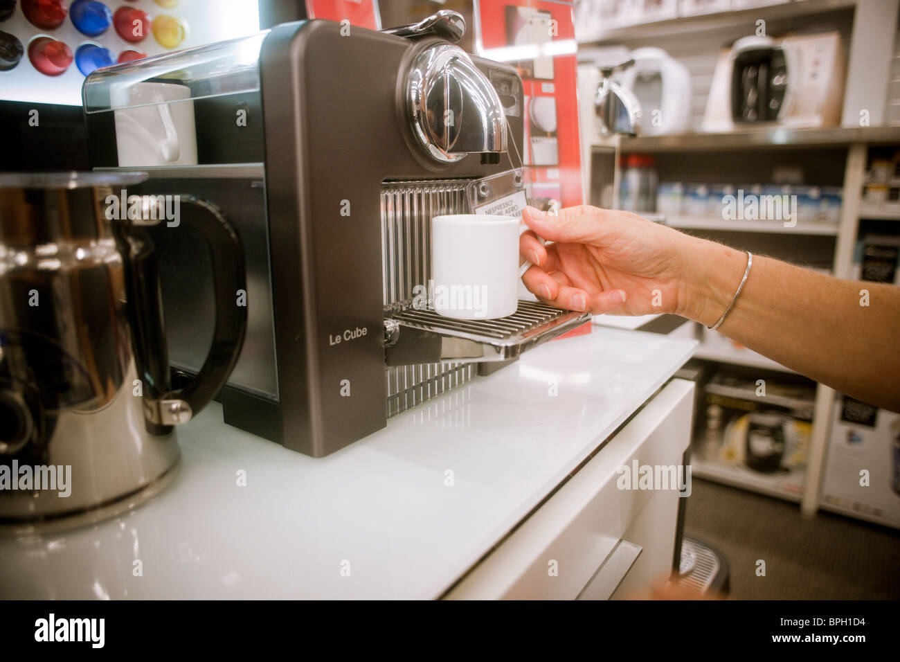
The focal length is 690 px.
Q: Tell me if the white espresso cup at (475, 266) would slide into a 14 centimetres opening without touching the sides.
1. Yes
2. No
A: 1. Yes
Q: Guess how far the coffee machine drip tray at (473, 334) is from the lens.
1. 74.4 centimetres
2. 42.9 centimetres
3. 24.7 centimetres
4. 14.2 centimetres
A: 2. 42.9 centimetres
